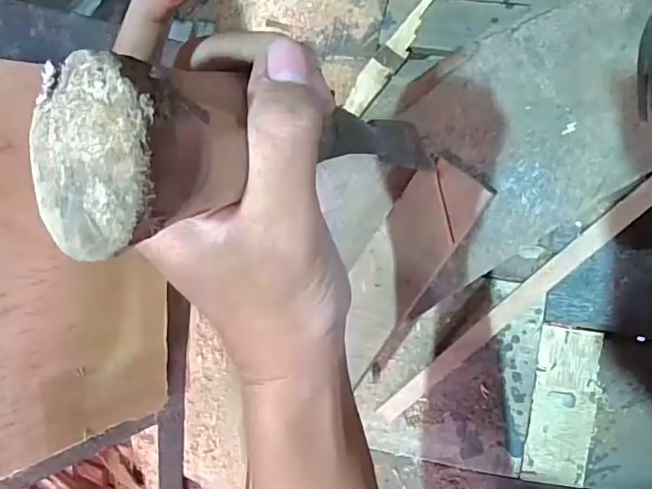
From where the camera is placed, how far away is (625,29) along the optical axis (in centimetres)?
33.1

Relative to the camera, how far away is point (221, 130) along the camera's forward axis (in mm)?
149

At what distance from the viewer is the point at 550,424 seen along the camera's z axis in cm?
44.1

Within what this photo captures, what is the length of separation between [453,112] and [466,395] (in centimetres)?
24.0

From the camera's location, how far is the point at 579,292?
16.72 inches

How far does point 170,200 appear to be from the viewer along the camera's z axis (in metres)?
0.138

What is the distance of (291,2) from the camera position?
53.5 centimetres

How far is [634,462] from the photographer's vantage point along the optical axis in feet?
1.345

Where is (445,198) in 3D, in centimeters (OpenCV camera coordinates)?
(7.6, -3.0, 37.2)

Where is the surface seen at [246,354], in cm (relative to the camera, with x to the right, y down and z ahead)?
(-2.8, 3.7, 19.7)

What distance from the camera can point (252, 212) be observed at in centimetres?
16.5

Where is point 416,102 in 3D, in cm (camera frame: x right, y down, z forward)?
(5.9, -10.1, 39.7)

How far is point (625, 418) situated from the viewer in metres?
0.412
